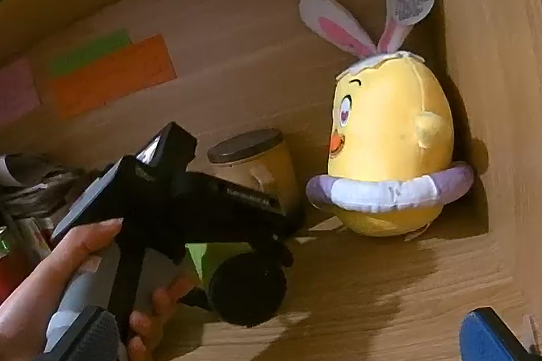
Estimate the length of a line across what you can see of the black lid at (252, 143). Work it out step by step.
Physical size ≈ 8.7 cm
Opposite edges: (207, 158), (281, 134)
Size in pixels = √((281 - 207)² + (158 - 134)²) = 78 px
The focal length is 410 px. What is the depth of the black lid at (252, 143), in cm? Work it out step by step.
Depth = focal length × physical size / size in pixels = 410 × 8.7 / 78 = 45.7 cm
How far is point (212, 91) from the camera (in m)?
0.50
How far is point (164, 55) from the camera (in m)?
0.49
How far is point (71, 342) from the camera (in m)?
0.09
